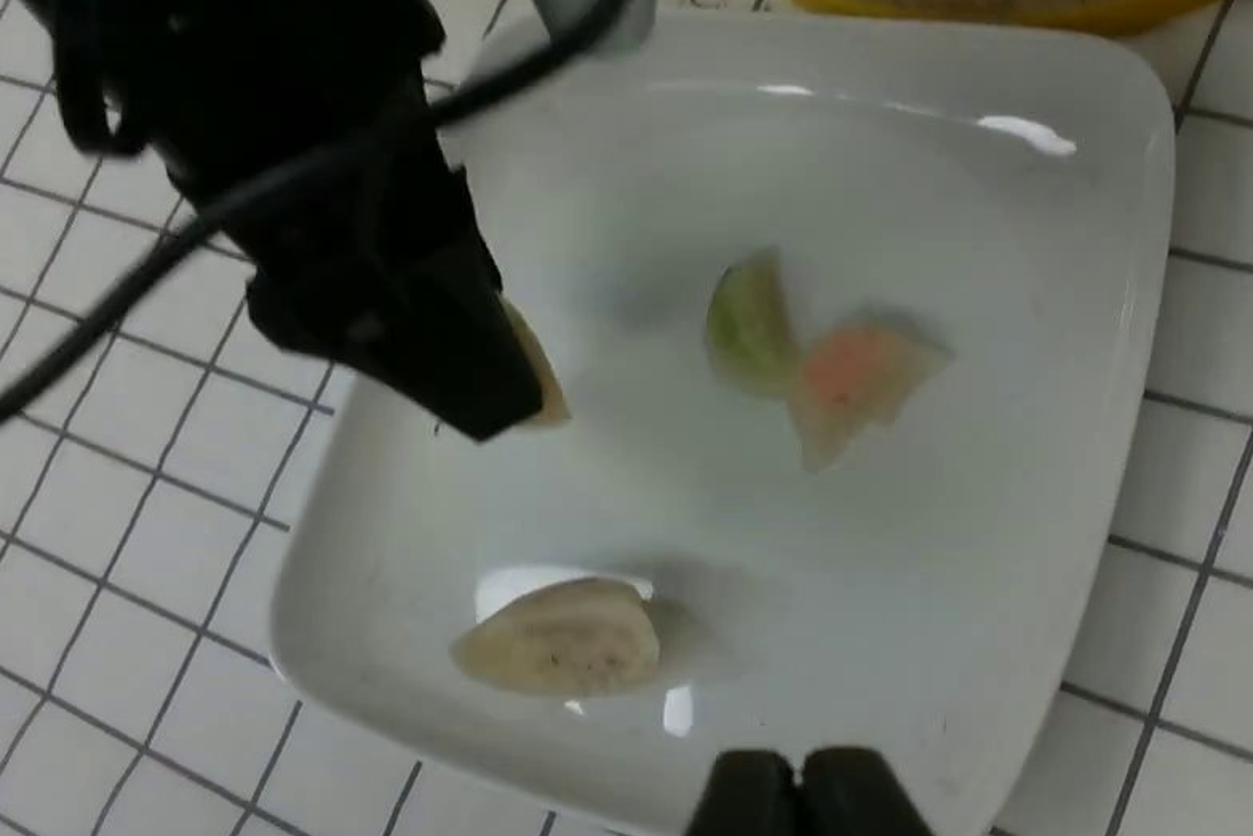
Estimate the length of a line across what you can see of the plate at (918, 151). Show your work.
Physical span ≈ 24.0 cm
Edge pixels: (604, 824), (871, 22)
Span in pixels = √((871 - 604)² + (824 - 22)²) = 845 px
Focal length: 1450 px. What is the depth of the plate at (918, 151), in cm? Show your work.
Depth = focal length · physical span / span in pixels = 1450 · 24.0 / 845 = 41.2 cm
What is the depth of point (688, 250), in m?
0.443
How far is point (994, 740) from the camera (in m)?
0.349
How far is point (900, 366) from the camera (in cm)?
39.8
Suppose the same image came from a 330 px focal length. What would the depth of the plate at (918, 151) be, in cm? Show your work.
Depth = focal length · physical span / span in pixels = 330 · 24.0 / 845 = 9.4 cm
